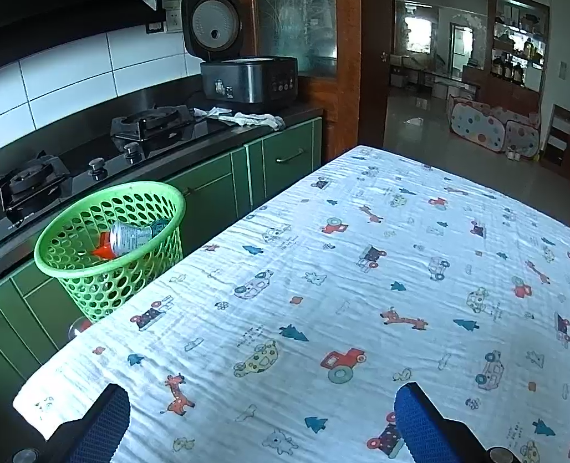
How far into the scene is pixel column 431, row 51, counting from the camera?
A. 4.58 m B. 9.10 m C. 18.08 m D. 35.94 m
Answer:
A. 4.58 m
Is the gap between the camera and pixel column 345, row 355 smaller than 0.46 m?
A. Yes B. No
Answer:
A. Yes
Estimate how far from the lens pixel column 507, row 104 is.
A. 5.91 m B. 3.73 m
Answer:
B. 3.73 m
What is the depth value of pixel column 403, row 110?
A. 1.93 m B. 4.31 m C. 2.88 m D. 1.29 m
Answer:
B. 4.31 m
